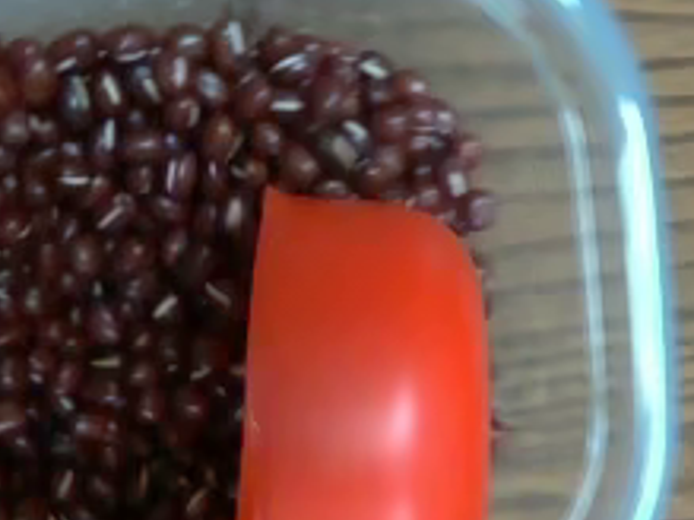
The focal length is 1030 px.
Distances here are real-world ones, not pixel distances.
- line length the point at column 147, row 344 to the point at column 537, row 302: 65 millimeters.
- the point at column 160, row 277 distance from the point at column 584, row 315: 66 millimeters.
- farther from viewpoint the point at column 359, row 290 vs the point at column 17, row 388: The point at column 17, row 388.
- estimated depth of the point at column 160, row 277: 160 millimeters.
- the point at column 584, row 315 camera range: 161 millimeters.
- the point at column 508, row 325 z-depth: 183 millimeters.
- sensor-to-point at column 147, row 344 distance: 158 millimeters.
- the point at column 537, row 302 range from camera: 176 millimeters.
